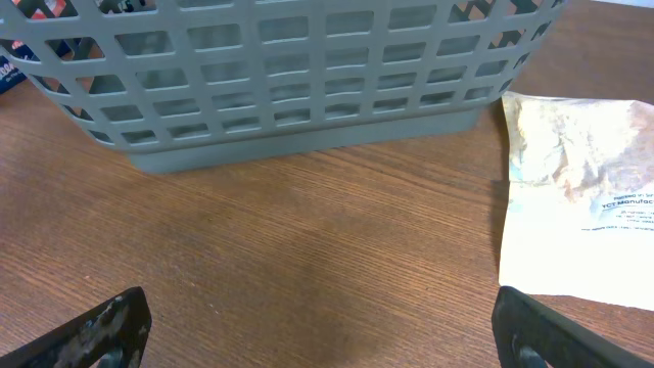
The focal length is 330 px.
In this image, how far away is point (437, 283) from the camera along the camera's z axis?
0.710ft

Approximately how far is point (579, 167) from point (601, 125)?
1.45 inches

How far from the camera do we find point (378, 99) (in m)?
0.243

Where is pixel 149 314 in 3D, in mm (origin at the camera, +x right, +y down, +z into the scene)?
(-46, 35, 87)

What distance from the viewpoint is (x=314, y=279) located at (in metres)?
0.220

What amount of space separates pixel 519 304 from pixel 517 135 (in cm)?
24.3

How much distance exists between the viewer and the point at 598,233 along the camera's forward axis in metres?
0.202

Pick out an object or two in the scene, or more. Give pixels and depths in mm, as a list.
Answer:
- white bag (577,194): 224 mm

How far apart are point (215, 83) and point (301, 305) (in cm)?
14.8

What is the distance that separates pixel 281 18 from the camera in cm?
18.0

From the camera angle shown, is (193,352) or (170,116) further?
(170,116)

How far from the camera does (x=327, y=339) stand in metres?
0.197

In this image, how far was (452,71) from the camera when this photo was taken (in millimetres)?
234

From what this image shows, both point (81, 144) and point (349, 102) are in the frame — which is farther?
point (81, 144)

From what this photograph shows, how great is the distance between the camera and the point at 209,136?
242mm

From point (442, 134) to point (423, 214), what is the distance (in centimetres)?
9.3

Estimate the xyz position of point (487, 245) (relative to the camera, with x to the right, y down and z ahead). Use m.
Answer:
(0.116, 0.044, 0.233)
